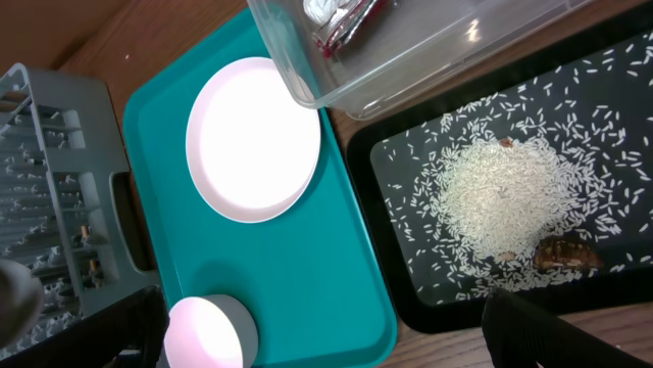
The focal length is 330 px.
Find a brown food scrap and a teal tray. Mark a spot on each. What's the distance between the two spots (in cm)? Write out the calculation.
Brown food scrap: at (563, 251), depth ≈ 25.3 cm
Teal tray: at (291, 264), depth ≈ 37.7 cm
Offset in the image plane ≈ 22.5 cm
Depth offset = 37.7 − 25.3 = 12.4 cm
Total distance = √(offset in the image plane² + depth offset²) = √(22.5² + 12.4²) = 25.7 cm
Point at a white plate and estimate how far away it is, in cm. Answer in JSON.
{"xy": [252, 133], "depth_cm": 39.4}
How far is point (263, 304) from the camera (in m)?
0.395
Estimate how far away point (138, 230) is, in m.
0.486
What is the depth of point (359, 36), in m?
0.339
